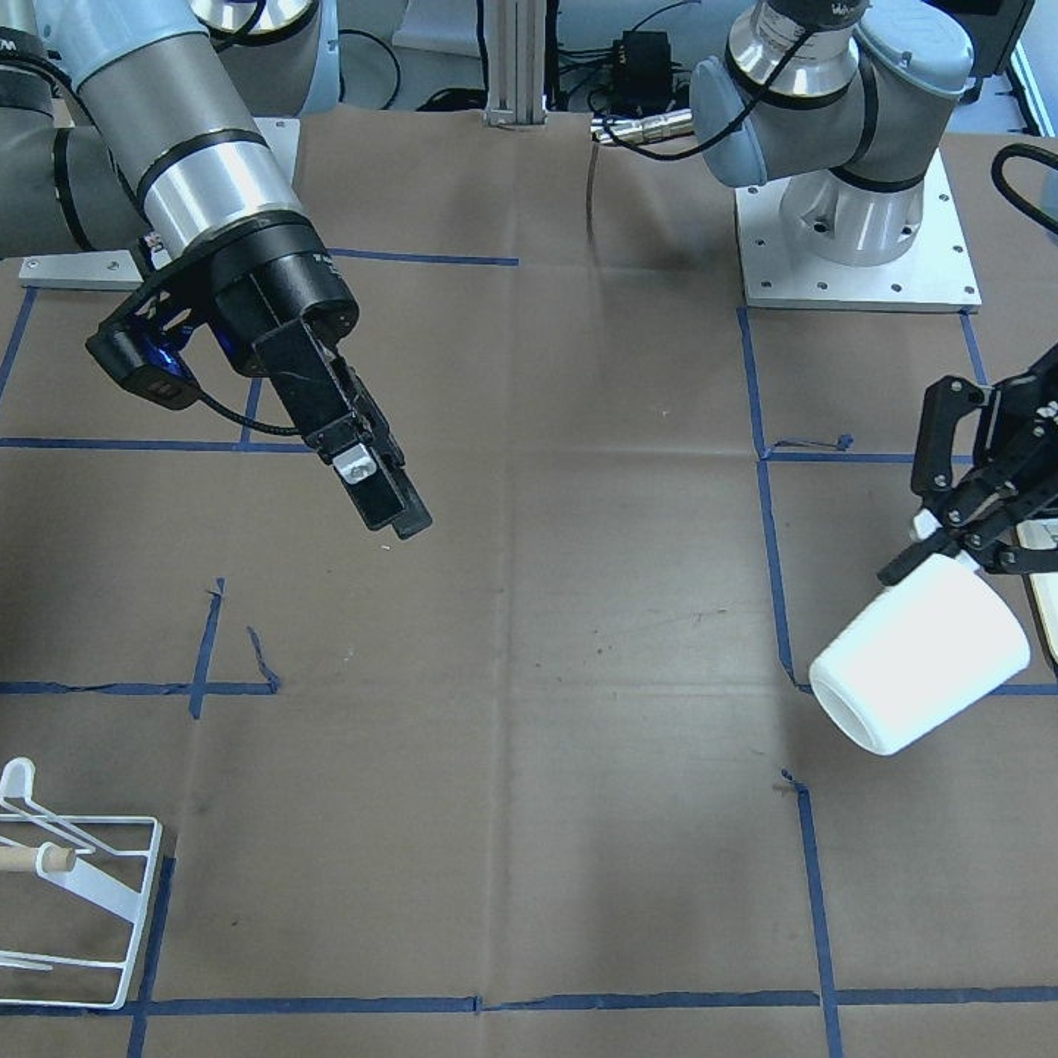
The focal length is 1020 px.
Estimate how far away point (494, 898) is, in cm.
77.0
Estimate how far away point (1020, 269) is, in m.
1.13
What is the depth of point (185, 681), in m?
0.84
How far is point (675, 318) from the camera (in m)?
1.06
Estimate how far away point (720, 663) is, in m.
0.87
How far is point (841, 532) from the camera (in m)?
0.94
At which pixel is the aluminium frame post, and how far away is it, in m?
(516, 28), 1.088 m
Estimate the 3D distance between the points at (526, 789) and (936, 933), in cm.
33.0
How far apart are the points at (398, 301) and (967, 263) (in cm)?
61.1
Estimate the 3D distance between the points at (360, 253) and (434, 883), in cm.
65.6
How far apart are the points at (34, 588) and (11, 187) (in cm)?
39.1
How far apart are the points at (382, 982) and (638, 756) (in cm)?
25.4
